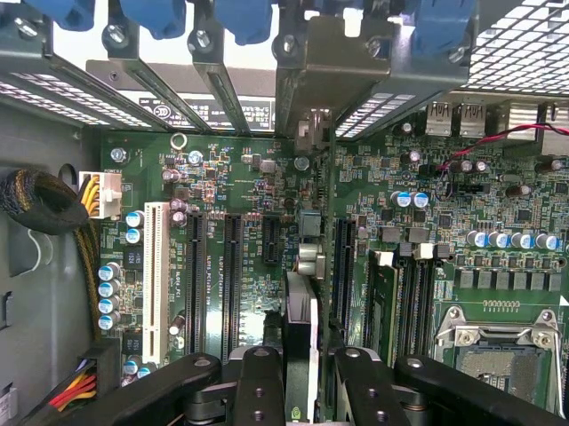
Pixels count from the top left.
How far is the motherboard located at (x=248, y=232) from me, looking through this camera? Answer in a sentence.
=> Relative to the camera, the motherboard located at (x=248, y=232) sits at a depth of 195 mm.
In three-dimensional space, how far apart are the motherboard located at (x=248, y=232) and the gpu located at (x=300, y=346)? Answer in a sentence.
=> Going straight from the motherboard located at (x=248, y=232) to the gpu located at (x=300, y=346) covers 88 mm.
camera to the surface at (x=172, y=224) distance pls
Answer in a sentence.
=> The distance between the lens and the surface at (x=172, y=224) is 191 mm.
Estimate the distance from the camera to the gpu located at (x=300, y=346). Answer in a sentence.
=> In this image, the depth of the gpu located at (x=300, y=346) is roughly 119 mm.
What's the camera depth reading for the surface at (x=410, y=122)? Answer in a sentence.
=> The camera sees the surface at (x=410, y=122) at a depth of 183 mm.
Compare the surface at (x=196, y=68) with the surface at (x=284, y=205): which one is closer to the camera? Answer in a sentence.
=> The surface at (x=196, y=68) and the surface at (x=284, y=205) differ in depth, and the closer of them is the surface at (x=196, y=68).
